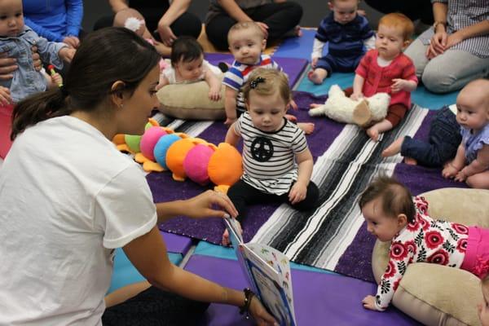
**What is the true 3D distance from the beige cushion @ 191,102 to the surface at 117,121?**
5.2 feet

**Is the colorful caterpillar plush toy @ 183,156 nearer the camera than the beige cushion @ 191,102, or is it the reverse?**
the colorful caterpillar plush toy

**I'm trying to figure out how much farther back the surface at 196,153 is than the surface at 138,257. Any idea?**
3.3 feet

